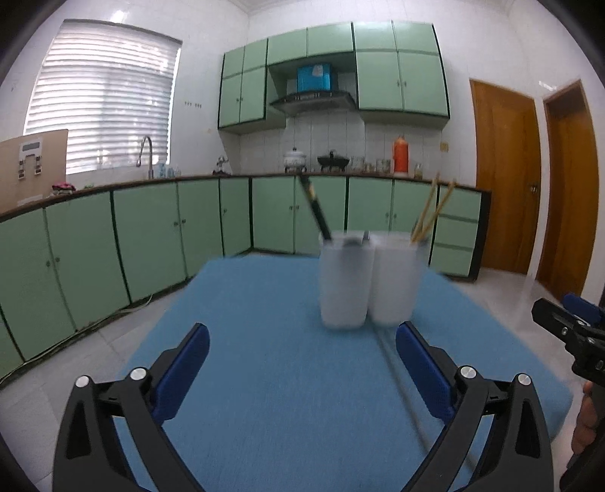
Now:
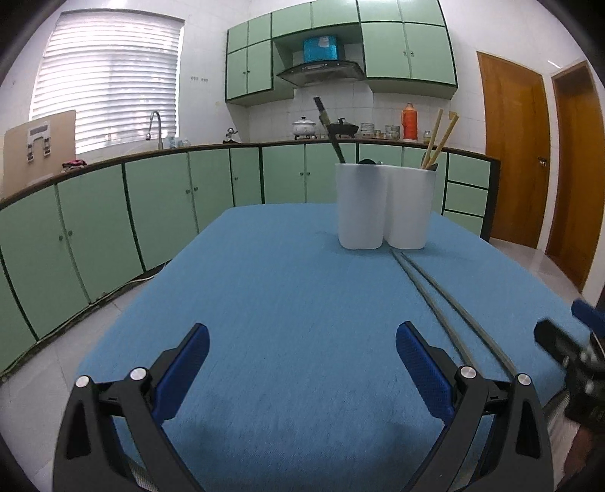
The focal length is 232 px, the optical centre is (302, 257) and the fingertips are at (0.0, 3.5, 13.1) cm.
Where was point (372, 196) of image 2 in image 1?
[356, 277]
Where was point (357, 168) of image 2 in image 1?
[342, 251]
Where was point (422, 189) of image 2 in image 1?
[410, 268]
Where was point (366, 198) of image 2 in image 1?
[351, 277]
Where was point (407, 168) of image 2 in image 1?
[396, 245]
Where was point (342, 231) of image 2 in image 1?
[325, 310]
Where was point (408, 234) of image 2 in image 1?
[393, 310]
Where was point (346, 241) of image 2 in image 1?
[329, 318]
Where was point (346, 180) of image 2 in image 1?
[331, 261]
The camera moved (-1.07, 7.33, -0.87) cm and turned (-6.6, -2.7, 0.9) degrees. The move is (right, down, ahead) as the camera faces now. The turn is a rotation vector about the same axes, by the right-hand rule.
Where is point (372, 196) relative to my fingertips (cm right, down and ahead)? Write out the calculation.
Same point in image 1: (356, 277)
Lens distortion: too large to triangulate
Estimated depth ≈ 29.8 cm
Right of the camera ≈ 9.5 cm
Down from the camera ≈ -8.4 cm
Offset = (right, down, depth) − fingertips = (9.5, -8.4, 29.8) − (0.0, 3.5, 13.1) = (9.5, -11.9, 16.7) cm
Between the fingers? no
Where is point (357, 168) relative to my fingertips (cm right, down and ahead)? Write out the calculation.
Same point in image 1: (342, 251)
Lens distortion: too large to triangulate
Estimated depth ≈ 28.2 cm
Right of the camera ≈ 7.1 cm
Down from the camera ≈ -11.7 cm
Offset = (right, down, depth) − fingertips = (7.1, -11.7, 28.2) − (0.0, 3.5, 13.1) = (7.1, -15.2, 15.1) cm
Between the fingers? no
